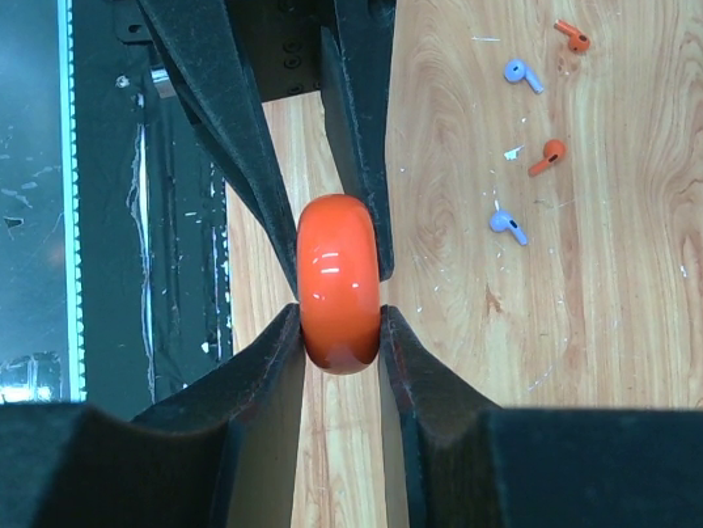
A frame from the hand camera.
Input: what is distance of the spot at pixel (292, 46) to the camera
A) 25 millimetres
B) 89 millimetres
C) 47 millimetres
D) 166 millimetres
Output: D
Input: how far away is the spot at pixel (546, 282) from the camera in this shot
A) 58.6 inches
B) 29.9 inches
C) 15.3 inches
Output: C
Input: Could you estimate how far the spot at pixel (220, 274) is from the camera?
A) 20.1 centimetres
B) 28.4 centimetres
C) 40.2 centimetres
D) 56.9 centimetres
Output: C
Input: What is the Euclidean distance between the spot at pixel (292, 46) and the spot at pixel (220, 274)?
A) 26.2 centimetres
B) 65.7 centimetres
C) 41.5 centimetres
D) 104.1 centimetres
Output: A
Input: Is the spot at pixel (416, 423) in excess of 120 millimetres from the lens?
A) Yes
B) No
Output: B
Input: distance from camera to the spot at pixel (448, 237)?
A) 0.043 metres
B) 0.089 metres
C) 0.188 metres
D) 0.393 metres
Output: D
